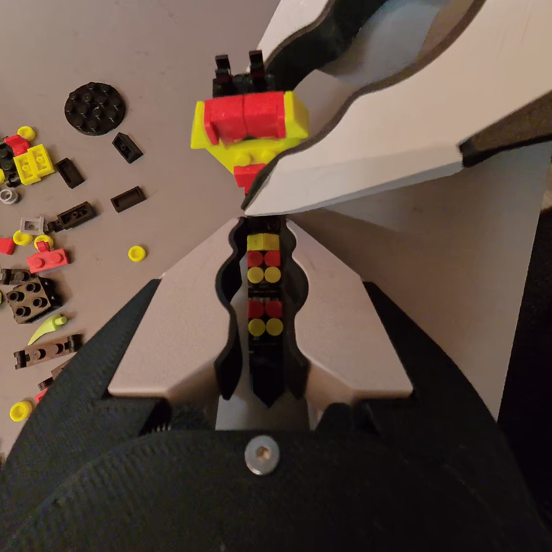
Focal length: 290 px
1. Please report the distance between the lens and the spot at (364, 444). Answer in a sentence.
The distance from the camera to the spot at (364, 444) is 5 cm.
2. Which is farther out, the spot at (402, 95) or the spot at (133, 150)? Answer in a sentence.
Ranking the spot at (402, 95) and the spot at (133, 150) by depth, the farther comes out as the spot at (133, 150).
3. Need to know the nearer one: the spot at (27, 342) or the spot at (229, 317). Answer in a sentence.
Looking at the spot at (27, 342) and the spot at (229, 317), the camera sits closer to the spot at (229, 317).
4. is the spot at (401, 180) closer than 5 cm to the camera
Answer yes or no.
no
5. Is the spot at (359, 46) less than 4 cm from the camera? Answer yes or no.
no
